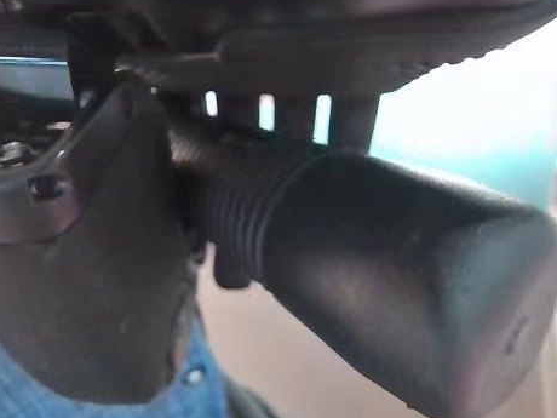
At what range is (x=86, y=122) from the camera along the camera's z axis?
61 millimetres

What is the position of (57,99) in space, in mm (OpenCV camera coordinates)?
(-39, -19, 62)

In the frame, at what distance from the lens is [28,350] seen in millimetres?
70

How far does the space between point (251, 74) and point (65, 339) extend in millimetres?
65

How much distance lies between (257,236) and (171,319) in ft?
0.096

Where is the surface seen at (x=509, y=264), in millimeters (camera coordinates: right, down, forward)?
(38, 9, 64)

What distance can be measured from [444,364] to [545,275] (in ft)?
0.089

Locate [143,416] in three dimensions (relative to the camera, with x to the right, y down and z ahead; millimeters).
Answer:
(-71, 109, 188)

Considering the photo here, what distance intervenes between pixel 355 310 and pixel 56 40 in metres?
0.069

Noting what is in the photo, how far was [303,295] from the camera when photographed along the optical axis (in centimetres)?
7.2

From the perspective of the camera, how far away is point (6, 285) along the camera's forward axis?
0.205 ft

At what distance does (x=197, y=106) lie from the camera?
103 mm

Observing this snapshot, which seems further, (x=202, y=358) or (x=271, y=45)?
(x=202, y=358)

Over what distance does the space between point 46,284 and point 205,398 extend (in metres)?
0.172

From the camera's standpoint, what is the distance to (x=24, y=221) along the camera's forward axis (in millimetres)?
57

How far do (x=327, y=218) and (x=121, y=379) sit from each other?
0.057m

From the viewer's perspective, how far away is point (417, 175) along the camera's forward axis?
73 millimetres

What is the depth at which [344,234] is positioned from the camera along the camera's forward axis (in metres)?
0.069

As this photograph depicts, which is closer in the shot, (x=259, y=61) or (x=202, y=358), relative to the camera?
(x=259, y=61)

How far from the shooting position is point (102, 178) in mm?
64
